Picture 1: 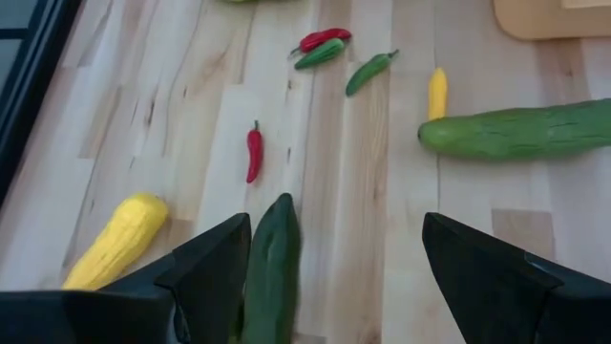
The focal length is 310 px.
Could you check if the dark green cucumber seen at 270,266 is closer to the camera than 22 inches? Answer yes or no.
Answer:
yes
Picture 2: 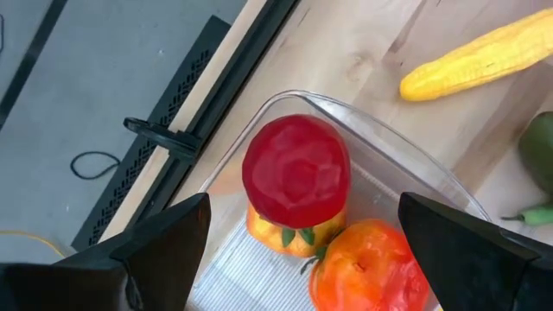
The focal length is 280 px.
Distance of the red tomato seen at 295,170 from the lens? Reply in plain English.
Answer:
The red tomato seen at 295,170 appears at a camera distance of 5.9 inches.
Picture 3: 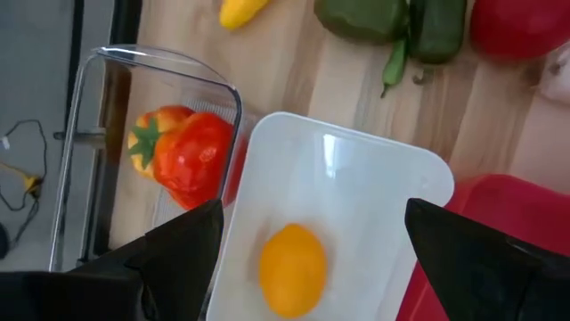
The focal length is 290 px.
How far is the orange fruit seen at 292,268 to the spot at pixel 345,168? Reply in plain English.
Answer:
A straight line from the orange fruit seen at 292,268 to the spot at pixel 345,168 would be 3.9 inches long.
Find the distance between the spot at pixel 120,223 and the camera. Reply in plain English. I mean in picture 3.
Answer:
The distance between the camera and the spot at pixel 120,223 comes out to 14.3 inches.
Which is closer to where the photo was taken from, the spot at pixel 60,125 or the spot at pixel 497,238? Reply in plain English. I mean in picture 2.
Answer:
Between the spot at pixel 60,125 and the spot at pixel 497,238, the lens is nearest to the spot at pixel 497,238.
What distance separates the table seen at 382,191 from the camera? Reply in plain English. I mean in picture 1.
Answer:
The distance between the camera and the table seen at 382,191 comes out to 11.0 inches.
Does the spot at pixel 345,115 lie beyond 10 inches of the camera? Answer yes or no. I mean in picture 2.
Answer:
no
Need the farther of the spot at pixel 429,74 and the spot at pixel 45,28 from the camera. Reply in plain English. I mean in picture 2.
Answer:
Measured from the camera, the farther of the spot at pixel 429,74 and the spot at pixel 45,28 is the spot at pixel 45,28.
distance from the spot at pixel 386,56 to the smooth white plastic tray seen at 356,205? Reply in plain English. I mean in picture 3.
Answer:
Straight-line distance, the spot at pixel 386,56 to the smooth white plastic tray seen at 356,205: 5.3 inches.
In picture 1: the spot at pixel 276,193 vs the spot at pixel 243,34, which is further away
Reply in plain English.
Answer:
Seen from the camera, of the spot at pixel 276,193 and the spot at pixel 243,34 the further one is the spot at pixel 243,34.
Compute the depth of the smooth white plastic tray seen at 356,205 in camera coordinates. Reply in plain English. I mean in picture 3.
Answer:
From the lens, the smooth white plastic tray seen at 356,205 is about 10.5 inches away.
